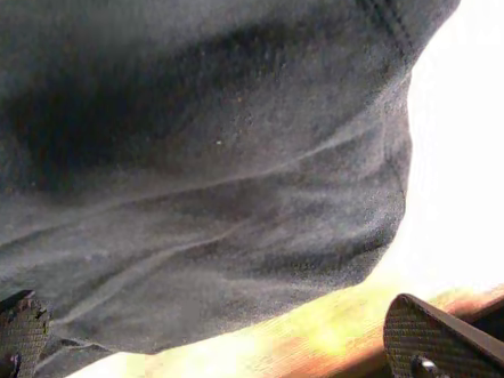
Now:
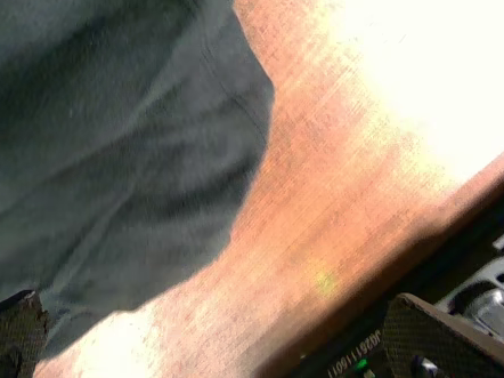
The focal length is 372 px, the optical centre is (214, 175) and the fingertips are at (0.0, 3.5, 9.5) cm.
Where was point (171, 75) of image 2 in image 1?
[359, 128]
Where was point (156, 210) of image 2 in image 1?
[247, 262]
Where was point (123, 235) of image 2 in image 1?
[181, 277]
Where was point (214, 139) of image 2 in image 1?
[363, 207]
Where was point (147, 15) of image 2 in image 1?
[345, 41]
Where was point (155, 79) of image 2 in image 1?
[341, 127]
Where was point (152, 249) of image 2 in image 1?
[209, 297]
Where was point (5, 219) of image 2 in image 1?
[42, 236]
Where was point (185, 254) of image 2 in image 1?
[248, 310]
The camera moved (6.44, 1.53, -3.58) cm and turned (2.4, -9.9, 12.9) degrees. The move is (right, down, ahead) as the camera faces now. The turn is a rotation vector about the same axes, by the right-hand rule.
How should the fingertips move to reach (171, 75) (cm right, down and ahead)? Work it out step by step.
Match in image 1: (359, 128)
Lens distortion: small
Without the rotation = (359, 128) rotated by (-2.4, 9.9, -12.9) degrees = (423, 99)
Disparity in x = 423 - 171 = 252 px
Pixels from centre = 423 - 214 = 209 px
Depth = (focal length * move right - pixels from centre * move ahead) / disparity = (372 * 6.44 - 209 * (-3.58)) / 252 = (2395.68 - (-748.22)) / 252 = 3143.9 / 252 = 12.5 cm
Right of the camera = (x - centre x) * depth / focal length = (171 - 214) * 12.5 / 372 = -1.4 cm
Down from the camera = (y - centre y) * depth / focal length = (75 - 175) * 12.5 / 372 = -3.4 cm
Offset = (right, down, depth) - fingertips = (-1.4, -3.4, 12.5) - (0.0, 3.5, 9.5) = (-1.4, -6.9, 3.0) cm
If I closed now, would that point be between the fingertips? no
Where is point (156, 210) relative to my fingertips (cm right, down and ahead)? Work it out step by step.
Match in image 1: (247, 262)
Lens distortion: small
Without the rotation = (247, 262) rotated by (-2.4, 9.9, -12.9) degrees = (335, 264)
Disparity in x = 335 - 156 = 179 px
Pixels from centre = 335 - 214 = 121 px
Depth = (focal length * move right - pixels from centre * move ahead) / disparity = (372 * 6.44 - 121 * (-3.58)) / 179 = (2395.68 - (-433.18)) / 179 = 2828.86 / 179 = 15.8 cm
Right of the camera = (x - centre x) * depth / focal length = (156 - 214) * 15.8 / 372 = -2.5 cm
Down from the camera = (y - centre y) * depth / focal length = (210 - 175) * 15.8 / 372 = 1.5 cm
Offset = (right, down, depth) - fingertips = (-2.5, 1.5, 15.8) - (0.0, 3.5, 9.5) = (-2.5, -2.0, 6.3) cm
If I closed now, would that point be between the fingertips? no
